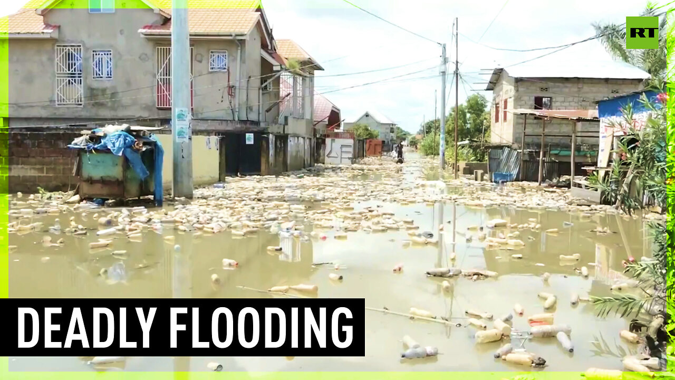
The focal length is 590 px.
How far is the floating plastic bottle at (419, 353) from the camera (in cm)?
466.0
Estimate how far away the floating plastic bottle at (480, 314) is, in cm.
567.8
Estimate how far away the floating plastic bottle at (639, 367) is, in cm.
430.9
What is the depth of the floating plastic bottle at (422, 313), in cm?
567.2
